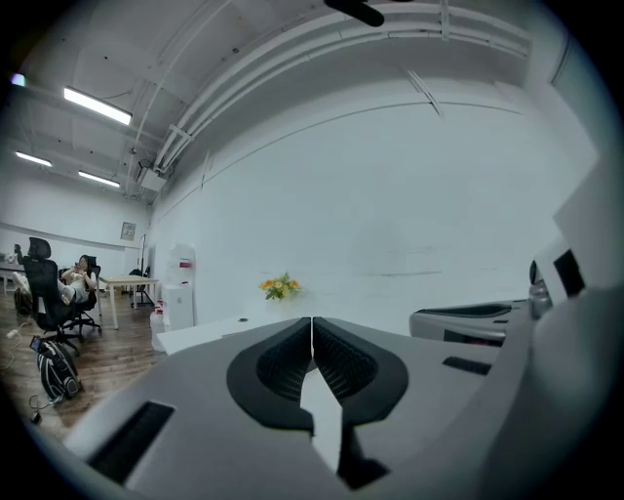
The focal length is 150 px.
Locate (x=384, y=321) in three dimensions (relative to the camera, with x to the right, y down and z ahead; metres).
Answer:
(0.341, 0.348, 0.601)

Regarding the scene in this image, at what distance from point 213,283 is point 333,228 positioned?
1.189m

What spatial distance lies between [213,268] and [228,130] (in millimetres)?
1802

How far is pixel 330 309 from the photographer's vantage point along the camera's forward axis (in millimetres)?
721

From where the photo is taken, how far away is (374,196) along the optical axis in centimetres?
69.0

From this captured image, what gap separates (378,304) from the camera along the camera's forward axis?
625 mm

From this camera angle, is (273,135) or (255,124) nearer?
(273,135)

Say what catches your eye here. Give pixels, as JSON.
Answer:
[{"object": "water dispenser", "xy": [179, 282]}]

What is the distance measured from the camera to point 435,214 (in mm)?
557

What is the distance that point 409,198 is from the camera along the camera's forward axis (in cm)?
61.7

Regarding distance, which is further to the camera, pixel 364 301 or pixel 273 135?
pixel 273 135

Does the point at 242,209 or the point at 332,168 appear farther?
the point at 242,209

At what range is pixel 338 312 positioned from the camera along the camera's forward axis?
699 millimetres

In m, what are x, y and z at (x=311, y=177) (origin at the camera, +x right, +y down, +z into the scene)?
(0.001, -0.434, 0.866)

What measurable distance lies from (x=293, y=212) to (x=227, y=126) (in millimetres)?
1947

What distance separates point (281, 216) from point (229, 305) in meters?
0.824

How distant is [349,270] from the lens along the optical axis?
0.705 metres

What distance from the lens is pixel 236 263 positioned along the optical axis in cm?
106.5
